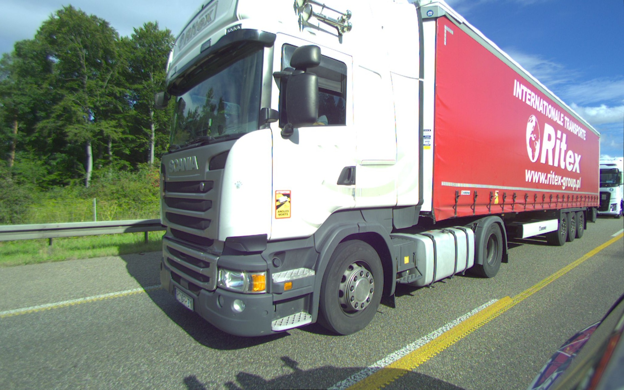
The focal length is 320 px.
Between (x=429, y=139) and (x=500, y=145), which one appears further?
(x=500, y=145)

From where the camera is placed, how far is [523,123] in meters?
6.58

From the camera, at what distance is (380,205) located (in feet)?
12.1

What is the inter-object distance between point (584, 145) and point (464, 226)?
8.75 m

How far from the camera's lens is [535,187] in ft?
24.9

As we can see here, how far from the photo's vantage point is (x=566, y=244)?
30.5ft

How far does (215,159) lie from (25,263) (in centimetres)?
618

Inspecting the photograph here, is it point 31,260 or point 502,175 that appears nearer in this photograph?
point 502,175

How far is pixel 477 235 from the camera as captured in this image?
5.43 meters

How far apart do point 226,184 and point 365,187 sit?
4.86 ft

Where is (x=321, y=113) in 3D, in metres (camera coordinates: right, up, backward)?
(0.14, 0.76, -3.32)

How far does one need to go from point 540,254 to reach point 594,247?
8.41ft

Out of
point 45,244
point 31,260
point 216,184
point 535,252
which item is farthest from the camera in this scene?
point 45,244

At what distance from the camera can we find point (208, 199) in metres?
3.22

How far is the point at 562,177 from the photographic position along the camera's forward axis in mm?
8744

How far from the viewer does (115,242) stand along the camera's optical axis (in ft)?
29.2

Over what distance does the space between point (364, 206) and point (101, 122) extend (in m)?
53.0

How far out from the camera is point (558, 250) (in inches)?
332

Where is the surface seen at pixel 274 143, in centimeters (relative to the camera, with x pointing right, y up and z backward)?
(-29, 40, -280)

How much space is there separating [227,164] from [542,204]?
7908 millimetres

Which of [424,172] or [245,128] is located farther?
[424,172]

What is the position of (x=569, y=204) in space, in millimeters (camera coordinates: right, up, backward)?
(7582, -375, -9334)

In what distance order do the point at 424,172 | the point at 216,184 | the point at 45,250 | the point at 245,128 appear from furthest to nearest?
the point at 45,250 → the point at 424,172 → the point at 216,184 → the point at 245,128
